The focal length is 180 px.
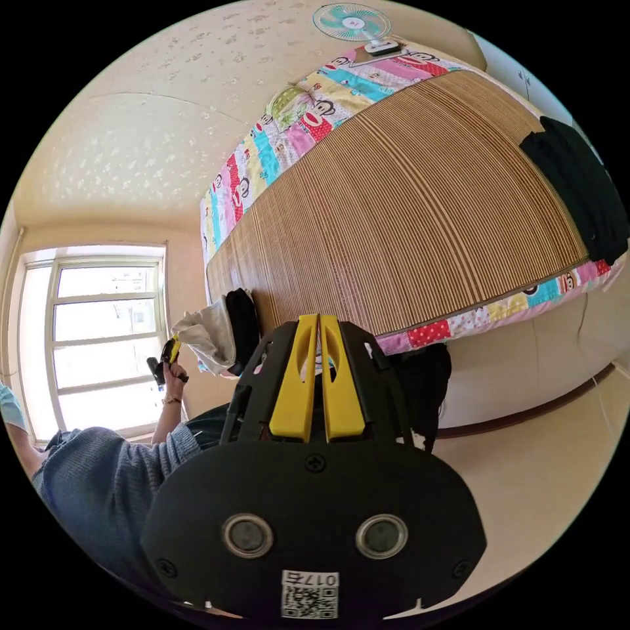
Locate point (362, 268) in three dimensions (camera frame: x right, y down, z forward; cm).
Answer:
(14.8, -17.5, 55.7)

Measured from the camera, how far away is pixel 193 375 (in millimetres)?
1580

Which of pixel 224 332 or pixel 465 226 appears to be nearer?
pixel 465 226

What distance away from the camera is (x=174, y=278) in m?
1.603

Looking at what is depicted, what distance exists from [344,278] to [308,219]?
0.981 feet

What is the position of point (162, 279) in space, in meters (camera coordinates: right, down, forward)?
(-1.718, -0.493, 1.601)

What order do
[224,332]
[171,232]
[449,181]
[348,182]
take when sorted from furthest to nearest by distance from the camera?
[171,232]
[224,332]
[348,182]
[449,181]

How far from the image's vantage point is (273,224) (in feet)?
2.622

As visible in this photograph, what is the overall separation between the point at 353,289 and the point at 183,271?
6.458 ft

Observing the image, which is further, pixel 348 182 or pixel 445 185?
pixel 348 182

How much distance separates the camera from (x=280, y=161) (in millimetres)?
754

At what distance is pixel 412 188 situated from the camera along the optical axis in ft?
1.351

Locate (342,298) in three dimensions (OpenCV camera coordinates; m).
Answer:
(0.092, -0.085, 0.616)

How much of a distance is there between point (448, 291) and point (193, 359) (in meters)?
2.047

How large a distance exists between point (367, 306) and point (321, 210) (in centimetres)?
40.5

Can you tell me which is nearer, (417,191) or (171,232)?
(417,191)

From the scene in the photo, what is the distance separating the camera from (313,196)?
638mm

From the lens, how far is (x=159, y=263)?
164.9cm

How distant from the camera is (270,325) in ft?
2.808

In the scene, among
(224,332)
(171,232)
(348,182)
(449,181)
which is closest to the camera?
(449,181)

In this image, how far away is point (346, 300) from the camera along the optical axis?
1.994 ft

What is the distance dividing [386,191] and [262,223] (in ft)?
2.119

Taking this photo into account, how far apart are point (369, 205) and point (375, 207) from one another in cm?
2.2
